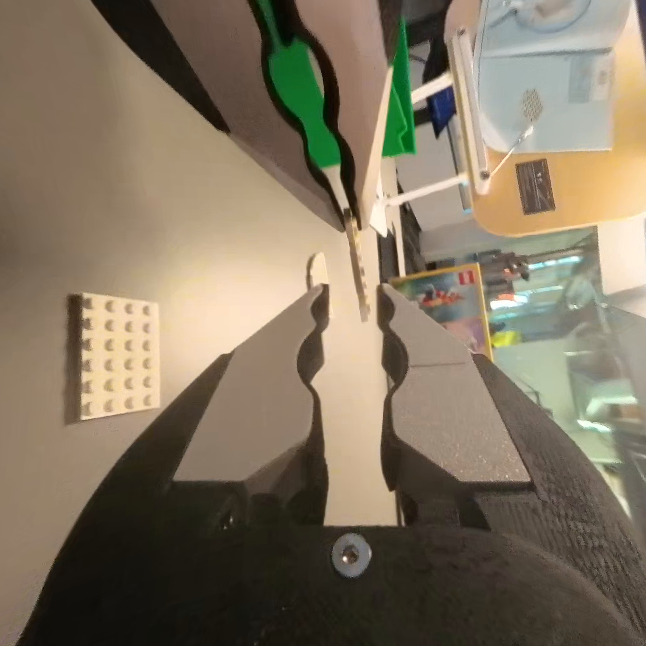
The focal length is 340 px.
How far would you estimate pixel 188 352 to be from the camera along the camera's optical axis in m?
0.19

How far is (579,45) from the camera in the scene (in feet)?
1.29

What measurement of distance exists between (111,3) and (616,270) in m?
0.78

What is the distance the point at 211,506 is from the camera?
2.48 inches

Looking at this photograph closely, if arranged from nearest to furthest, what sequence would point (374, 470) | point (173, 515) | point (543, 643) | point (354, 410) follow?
point (543, 643) → point (173, 515) → point (354, 410) → point (374, 470)

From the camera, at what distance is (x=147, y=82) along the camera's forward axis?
18.7 cm

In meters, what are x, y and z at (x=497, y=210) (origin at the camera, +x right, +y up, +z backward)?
(0.231, 0.148, -0.427)

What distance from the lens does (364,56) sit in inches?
4.28

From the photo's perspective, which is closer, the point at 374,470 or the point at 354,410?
the point at 354,410

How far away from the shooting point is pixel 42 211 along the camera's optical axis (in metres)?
0.14

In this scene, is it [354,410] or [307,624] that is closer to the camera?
[307,624]

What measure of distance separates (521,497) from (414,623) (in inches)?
1.16

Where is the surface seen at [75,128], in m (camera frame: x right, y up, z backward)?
(-0.101, 0.081, -0.152)

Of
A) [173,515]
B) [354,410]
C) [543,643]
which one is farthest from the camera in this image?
[354,410]

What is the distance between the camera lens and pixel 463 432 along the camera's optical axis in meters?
0.07

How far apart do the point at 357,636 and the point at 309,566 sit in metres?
0.01

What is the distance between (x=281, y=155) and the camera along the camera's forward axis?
5.04 inches

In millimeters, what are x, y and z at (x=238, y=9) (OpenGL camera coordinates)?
(-24, 91, -100)

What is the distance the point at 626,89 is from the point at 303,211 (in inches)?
17.84

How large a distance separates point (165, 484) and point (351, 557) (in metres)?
0.04

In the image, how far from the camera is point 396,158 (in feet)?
12.54

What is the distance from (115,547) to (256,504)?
22mm

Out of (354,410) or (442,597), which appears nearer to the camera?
(442,597)
